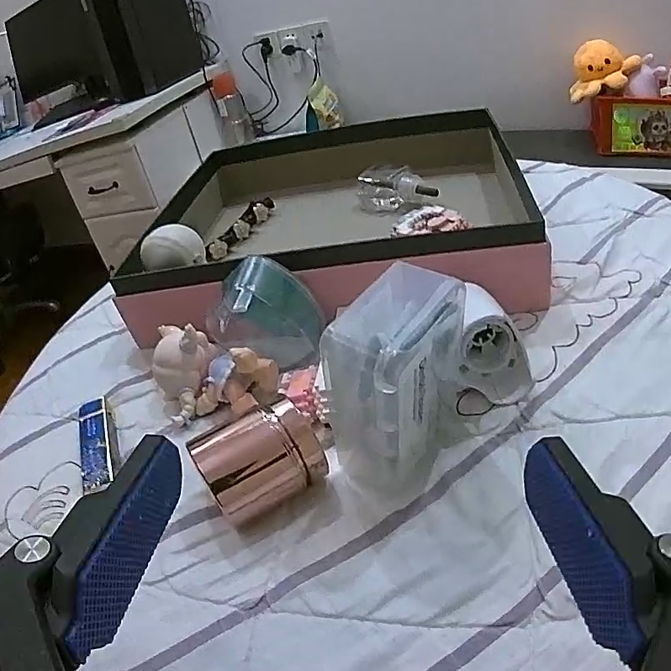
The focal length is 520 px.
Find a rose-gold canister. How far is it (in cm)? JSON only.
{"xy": [255, 462], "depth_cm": 21.0}
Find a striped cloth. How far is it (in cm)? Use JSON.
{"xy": [357, 659], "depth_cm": 16.0}
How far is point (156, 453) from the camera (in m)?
0.103
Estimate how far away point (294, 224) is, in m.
0.447
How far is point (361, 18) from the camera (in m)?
1.324
